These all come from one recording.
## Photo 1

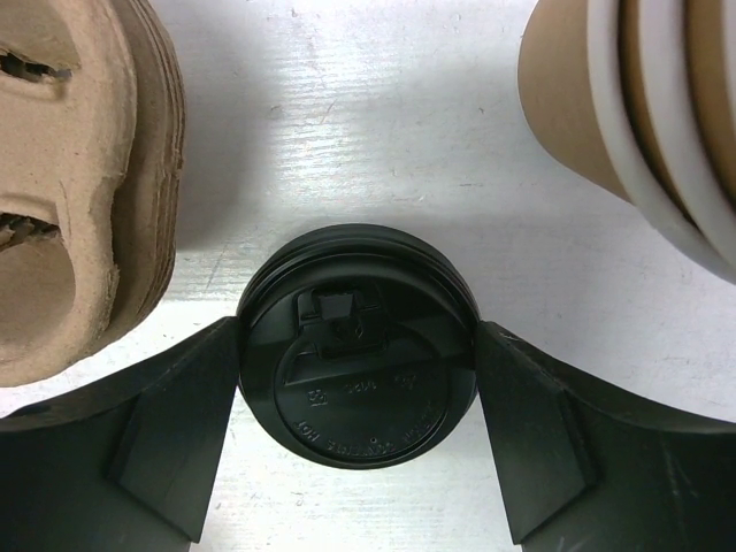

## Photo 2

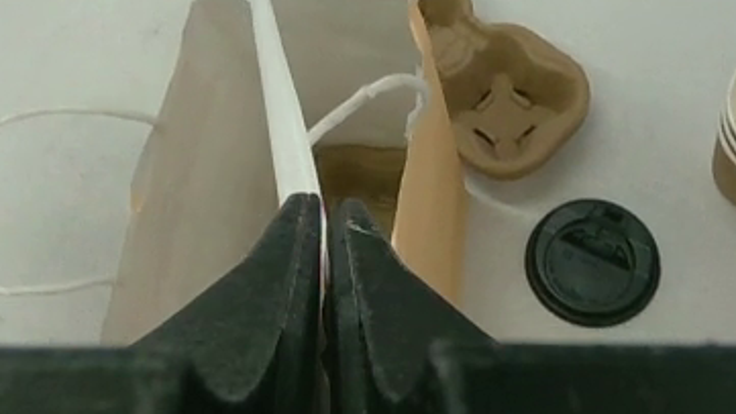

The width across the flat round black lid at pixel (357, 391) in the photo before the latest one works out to seventy-four millimetres.
